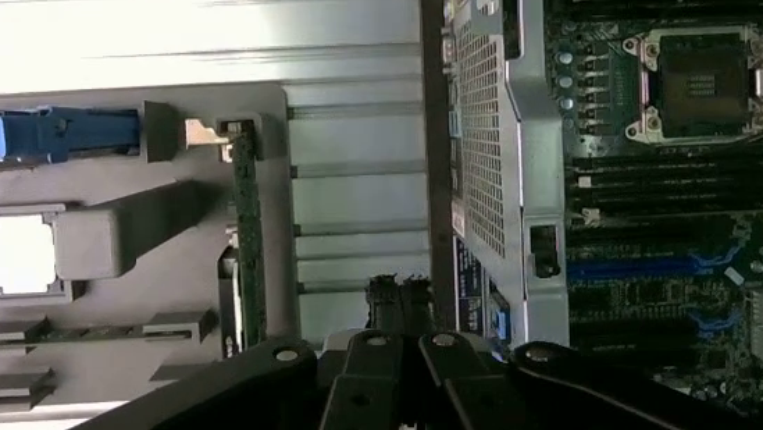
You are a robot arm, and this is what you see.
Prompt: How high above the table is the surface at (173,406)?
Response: 0.280 metres

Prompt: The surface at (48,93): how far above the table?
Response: 0.000 metres

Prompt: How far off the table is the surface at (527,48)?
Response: 0.142 metres

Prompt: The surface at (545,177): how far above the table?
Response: 0.157 metres

